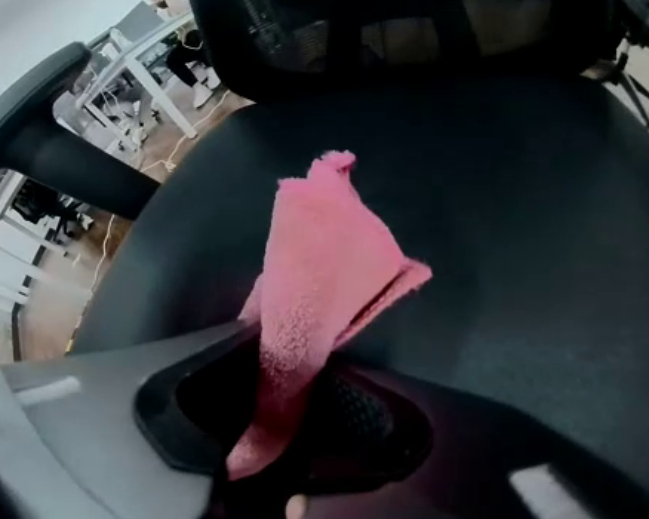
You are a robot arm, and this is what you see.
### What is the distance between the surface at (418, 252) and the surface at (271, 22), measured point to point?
About 25.6 centimetres.

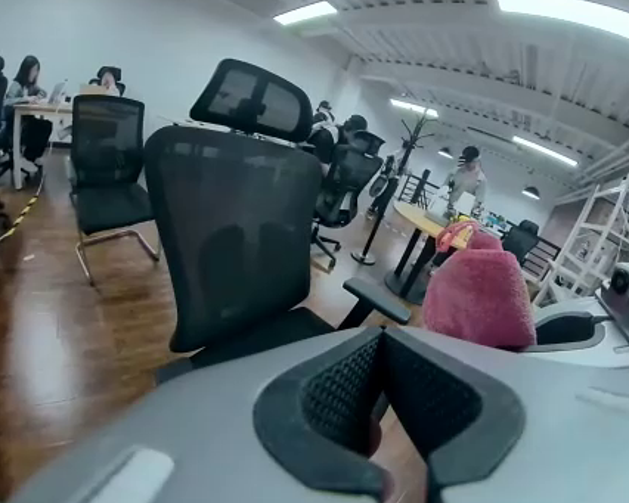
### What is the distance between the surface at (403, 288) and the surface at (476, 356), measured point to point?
About 191.6 centimetres.

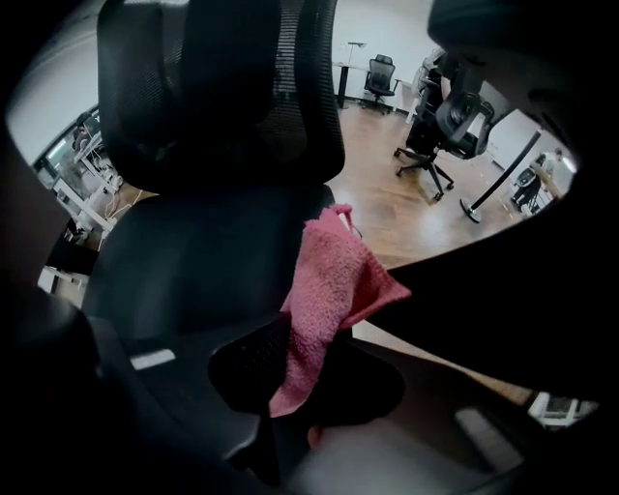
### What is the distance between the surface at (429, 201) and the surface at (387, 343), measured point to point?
About 103.3 centimetres.

